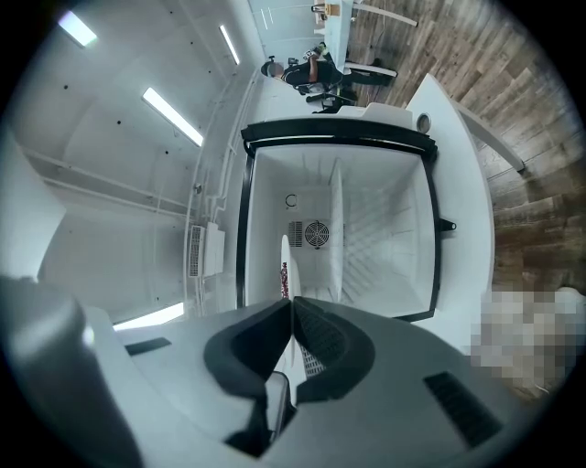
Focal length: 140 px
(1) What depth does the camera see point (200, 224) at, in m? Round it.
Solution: 2.29 metres
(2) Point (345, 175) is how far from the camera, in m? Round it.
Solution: 0.38 metres
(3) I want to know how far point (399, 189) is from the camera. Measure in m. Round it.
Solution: 0.35 metres
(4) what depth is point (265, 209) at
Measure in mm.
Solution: 356 millimetres
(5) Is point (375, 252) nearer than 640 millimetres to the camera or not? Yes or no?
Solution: Yes
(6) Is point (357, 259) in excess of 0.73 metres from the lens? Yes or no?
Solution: No
